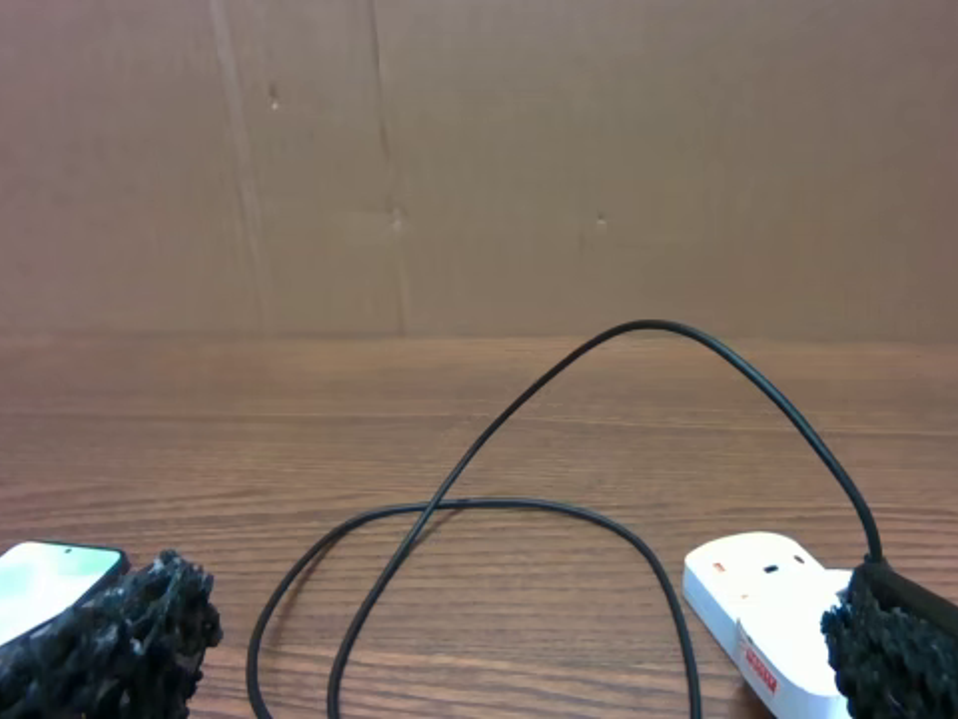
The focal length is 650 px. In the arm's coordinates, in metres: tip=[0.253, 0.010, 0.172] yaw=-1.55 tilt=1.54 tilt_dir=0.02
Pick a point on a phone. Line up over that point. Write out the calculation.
Phone: at (38, 580)
Going straight down, the gripper lands: below the image
Gap right in the image ≈ -0.269 m
Gap up in the image ≈ 0.184 m
Image right, in the arm's axes = (cos(yaw), sin(yaw)) = (cos(-1.55), sin(-1.55)) = (0.021, -1.000)
Image up, in the arm's axes = (-sin(yaw), cos(yaw)) = (1.000, 0.021)
Move = gap right × image right + gap up × image up = -0.269 × (0.021, -1.000) + 0.184 × (1.000, 0.021) = (0.178, 0.273) m
New position = tip + move = (0.253, 0.010) + (0.178, 0.273) = (0.431, 0.283) m
Distance to move = √(0.178² + 0.273²) = 0.326 m
Lined up to begin with (within 0.02 m)? 0.326 ≥ 0.02, so no
